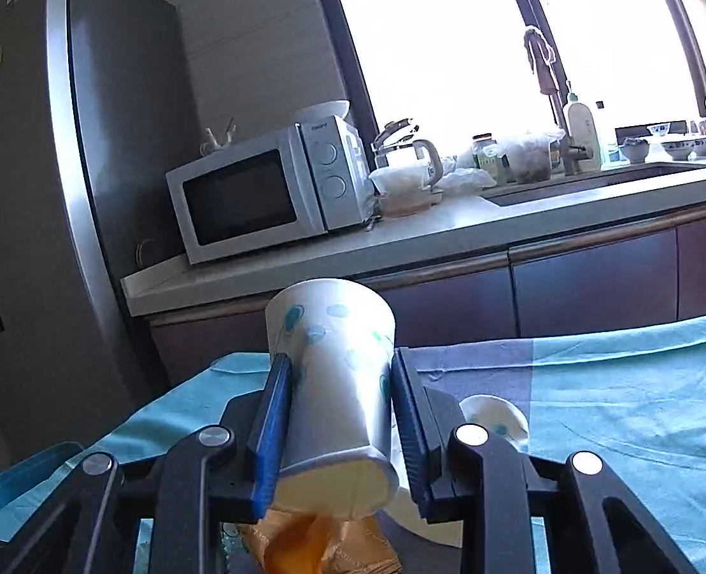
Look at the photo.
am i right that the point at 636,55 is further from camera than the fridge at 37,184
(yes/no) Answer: yes
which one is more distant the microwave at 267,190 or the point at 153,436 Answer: It would be the microwave at 267,190.
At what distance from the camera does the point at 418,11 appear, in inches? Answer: Roughly 40.8 inches.
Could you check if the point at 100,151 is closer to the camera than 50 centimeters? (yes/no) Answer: no
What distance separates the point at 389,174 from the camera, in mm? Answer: About 869 millimeters.
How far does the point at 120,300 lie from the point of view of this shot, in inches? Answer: I'd estimate 27.9 inches.
